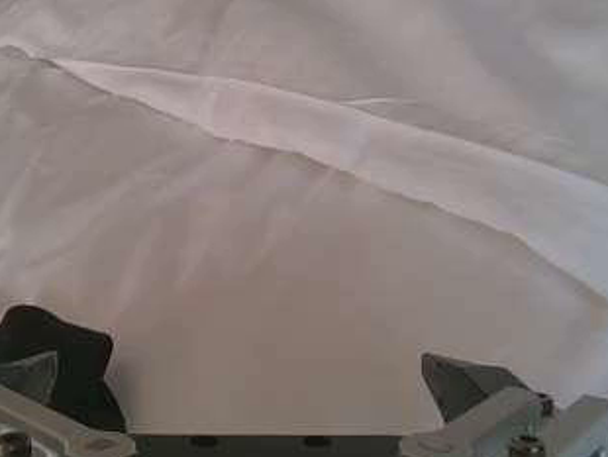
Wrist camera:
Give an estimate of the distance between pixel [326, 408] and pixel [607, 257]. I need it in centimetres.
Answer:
Just about 10 centimetres.
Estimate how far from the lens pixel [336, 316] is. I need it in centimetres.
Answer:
I'd estimate 28 centimetres.
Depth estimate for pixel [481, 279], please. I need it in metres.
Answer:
The camera is 0.27 metres from pixel [481, 279].
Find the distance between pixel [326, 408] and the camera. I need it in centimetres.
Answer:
The depth is 25 centimetres.
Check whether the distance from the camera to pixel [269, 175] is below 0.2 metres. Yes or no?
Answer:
No
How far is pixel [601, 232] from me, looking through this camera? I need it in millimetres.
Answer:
251 millimetres.
